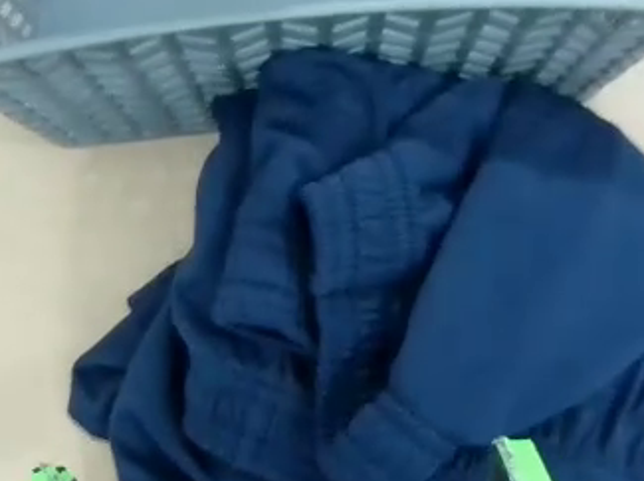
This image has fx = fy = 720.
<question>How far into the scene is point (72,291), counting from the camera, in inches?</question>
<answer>The camera is 12.8in from point (72,291).</answer>
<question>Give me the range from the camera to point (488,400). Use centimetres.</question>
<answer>21.5cm, roughly.</answer>
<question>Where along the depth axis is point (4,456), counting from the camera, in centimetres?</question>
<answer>31.2cm.</answer>
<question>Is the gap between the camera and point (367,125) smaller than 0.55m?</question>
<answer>Yes</answer>
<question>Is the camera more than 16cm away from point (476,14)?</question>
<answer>Yes</answer>
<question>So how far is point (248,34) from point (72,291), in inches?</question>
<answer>It's about 6.4in.</answer>
